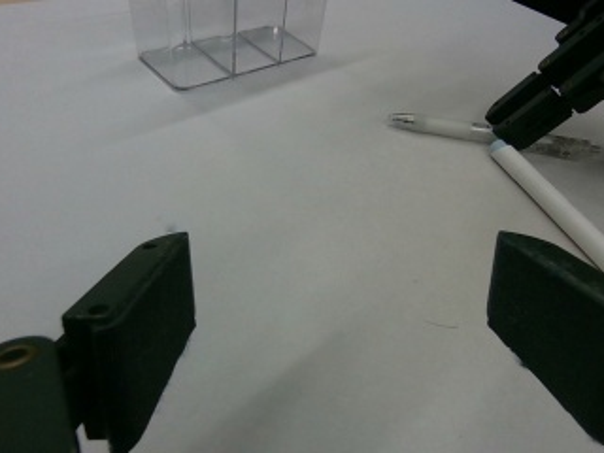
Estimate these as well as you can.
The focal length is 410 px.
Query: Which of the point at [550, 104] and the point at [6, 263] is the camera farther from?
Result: The point at [550, 104].
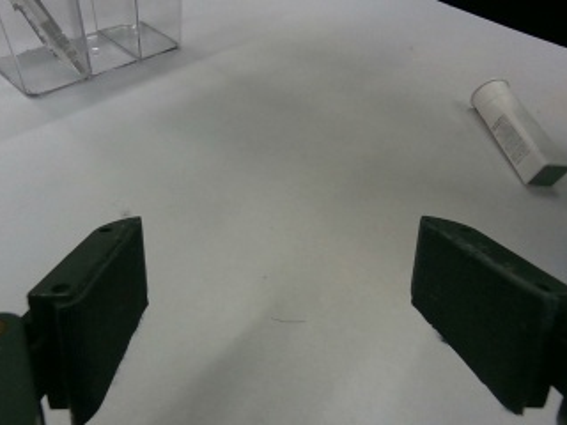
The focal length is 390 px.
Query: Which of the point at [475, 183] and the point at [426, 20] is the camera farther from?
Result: The point at [426, 20].
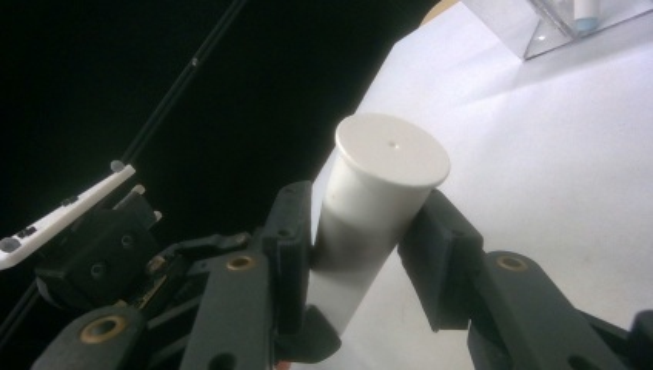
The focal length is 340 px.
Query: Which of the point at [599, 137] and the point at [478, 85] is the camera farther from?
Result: The point at [478, 85].
